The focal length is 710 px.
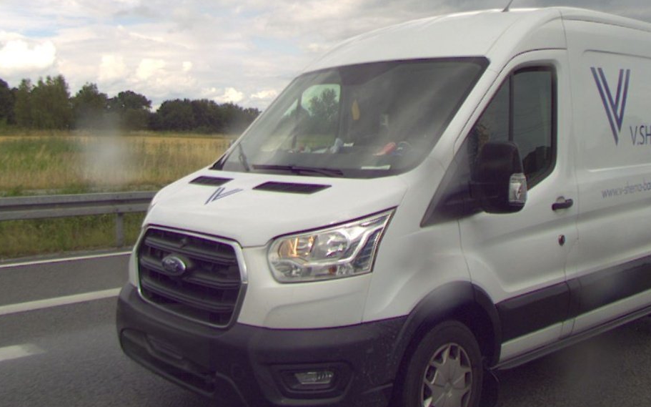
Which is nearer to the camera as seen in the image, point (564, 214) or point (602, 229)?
point (564, 214)

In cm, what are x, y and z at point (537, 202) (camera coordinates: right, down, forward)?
(120, -1, 412)

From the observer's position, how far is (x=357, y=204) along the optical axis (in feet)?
11.6

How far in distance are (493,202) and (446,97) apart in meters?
1.83

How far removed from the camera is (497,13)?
4723 millimetres

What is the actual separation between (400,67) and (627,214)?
1770 mm

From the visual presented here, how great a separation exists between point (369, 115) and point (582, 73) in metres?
1.79

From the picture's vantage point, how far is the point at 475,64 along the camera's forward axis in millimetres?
4339

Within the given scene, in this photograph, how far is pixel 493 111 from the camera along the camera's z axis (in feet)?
12.9

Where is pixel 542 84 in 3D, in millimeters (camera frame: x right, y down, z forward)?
(1420, -751, 4693)

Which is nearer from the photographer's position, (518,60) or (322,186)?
(322,186)

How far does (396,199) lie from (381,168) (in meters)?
0.39

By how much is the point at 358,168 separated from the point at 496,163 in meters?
0.73

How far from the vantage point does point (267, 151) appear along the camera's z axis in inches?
196

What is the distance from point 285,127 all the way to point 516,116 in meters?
1.60

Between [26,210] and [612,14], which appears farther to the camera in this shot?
[26,210]

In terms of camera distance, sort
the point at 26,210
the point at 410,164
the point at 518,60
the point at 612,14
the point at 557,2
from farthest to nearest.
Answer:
the point at 26,210
the point at 612,14
the point at 557,2
the point at 518,60
the point at 410,164

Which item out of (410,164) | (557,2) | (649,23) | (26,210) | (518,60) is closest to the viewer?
(410,164)

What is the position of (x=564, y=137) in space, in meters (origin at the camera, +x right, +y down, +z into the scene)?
(1.51, -0.41, 4.57)

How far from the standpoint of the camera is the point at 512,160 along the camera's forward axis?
3.75 m

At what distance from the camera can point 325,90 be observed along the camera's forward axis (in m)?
5.33

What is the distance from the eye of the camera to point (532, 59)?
4.15 meters

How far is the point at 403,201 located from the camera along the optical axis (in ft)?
11.5
